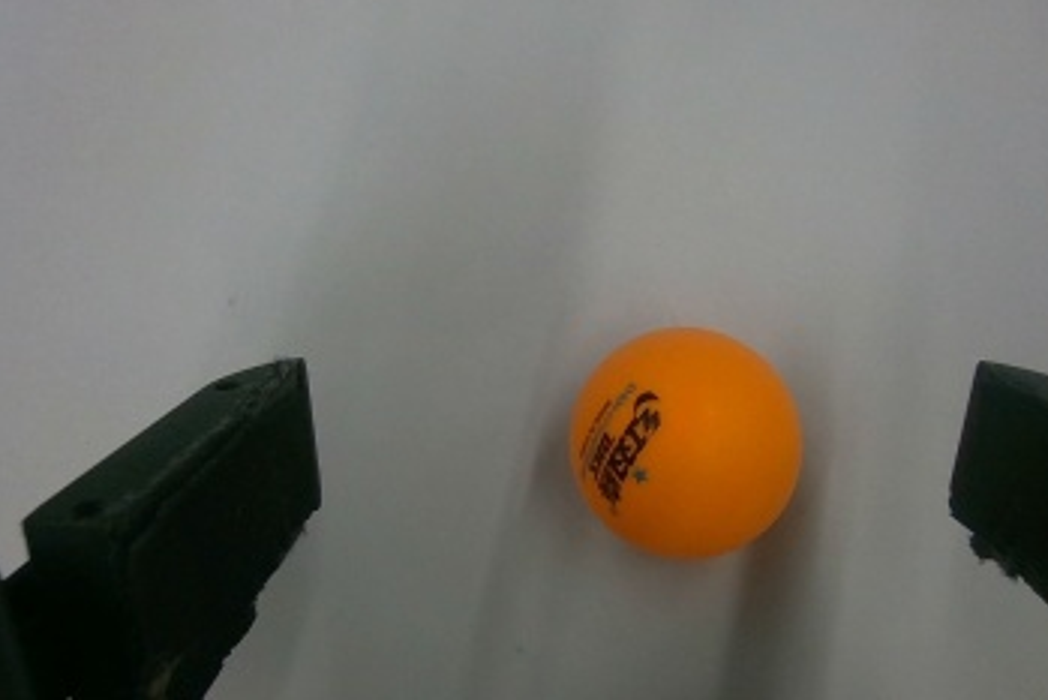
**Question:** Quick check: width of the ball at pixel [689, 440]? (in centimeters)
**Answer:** 4.0cm

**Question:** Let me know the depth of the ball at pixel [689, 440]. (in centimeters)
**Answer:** 10.3cm

